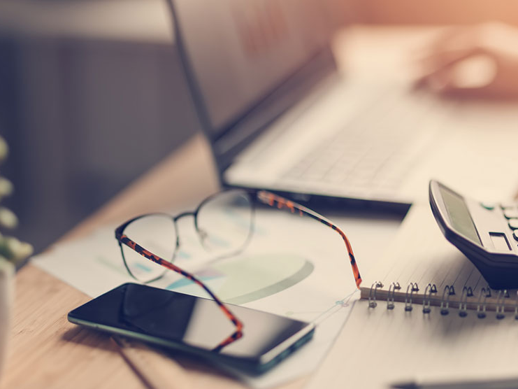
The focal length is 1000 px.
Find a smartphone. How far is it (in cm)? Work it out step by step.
Location: (194, 325)
Edge pixels: (69, 312), (304, 343)
Apparent size = sqrt((304 - 69)^2 + (343 - 312)^2) = 237 px
True size: about 12.8 cm
Depth = focal length * true size / apparent size = 1000 * 12.8 / 237 = 54.0 cm
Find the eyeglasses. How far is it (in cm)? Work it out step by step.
Location: (214, 236)
Edge pixels: (120, 250), (340, 229)
Apparent size = sqrt((340 - 120)^2 + (250 - 229)^2) = 221 px
True size: about 15.5 cm
Depth = focal length * true size / apparent size = 1000 * 15.5 / 221 = 70.1 cm
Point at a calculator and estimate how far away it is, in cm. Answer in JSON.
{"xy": [500, 236], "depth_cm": 57.9}
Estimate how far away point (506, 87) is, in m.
1.00
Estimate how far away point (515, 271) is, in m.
0.55
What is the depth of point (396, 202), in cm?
72.1
